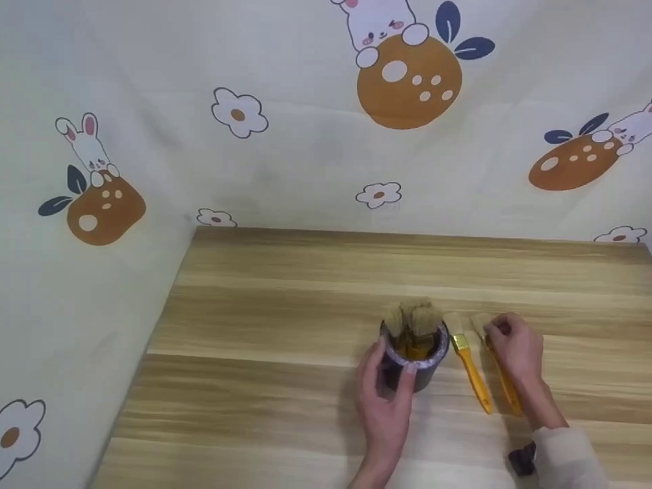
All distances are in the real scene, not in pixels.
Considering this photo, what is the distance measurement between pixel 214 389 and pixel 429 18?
635 mm

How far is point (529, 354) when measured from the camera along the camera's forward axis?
21.15 inches

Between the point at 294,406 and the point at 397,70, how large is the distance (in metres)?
0.53

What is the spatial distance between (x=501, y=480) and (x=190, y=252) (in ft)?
2.35

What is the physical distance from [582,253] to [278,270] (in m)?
0.65

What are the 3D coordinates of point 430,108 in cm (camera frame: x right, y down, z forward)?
(14.1, -18.2, 47.1)

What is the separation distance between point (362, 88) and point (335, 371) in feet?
1.52

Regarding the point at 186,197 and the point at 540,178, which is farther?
the point at 186,197

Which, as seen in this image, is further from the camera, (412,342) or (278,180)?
(278,180)

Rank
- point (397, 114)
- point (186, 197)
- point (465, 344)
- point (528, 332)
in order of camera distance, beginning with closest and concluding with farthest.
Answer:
point (397, 114) < point (528, 332) < point (465, 344) < point (186, 197)

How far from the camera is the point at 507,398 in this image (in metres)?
0.58

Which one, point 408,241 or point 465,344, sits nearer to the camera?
point 465,344

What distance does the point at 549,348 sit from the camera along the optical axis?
0.62m

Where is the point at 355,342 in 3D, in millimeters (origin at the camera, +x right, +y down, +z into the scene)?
(55, 182, 661)

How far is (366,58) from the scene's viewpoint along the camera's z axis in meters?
0.43

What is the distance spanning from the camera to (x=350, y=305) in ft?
2.31

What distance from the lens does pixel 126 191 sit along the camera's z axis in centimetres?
57.5

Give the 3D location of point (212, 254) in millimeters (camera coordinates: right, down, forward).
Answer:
(-252, 21, 798)

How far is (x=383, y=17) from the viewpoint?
1.288ft

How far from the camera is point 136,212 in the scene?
1.998 feet

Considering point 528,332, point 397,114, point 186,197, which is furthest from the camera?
point 186,197

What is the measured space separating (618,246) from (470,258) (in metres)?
0.32

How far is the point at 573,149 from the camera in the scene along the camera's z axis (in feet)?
1.77
